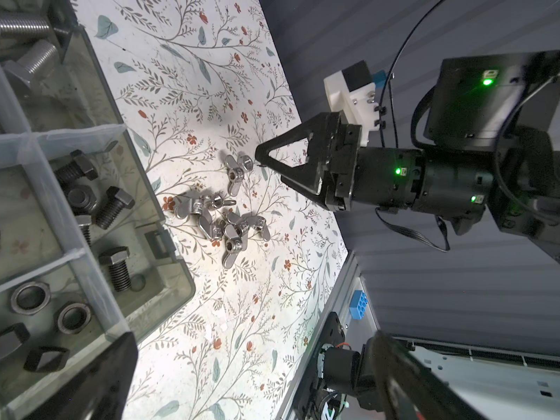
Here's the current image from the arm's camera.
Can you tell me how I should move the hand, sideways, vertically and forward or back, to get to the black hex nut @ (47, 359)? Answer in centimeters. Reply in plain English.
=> 13.5 cm left, 6.5 cm down and 3.8 cm forward from the fingertips.
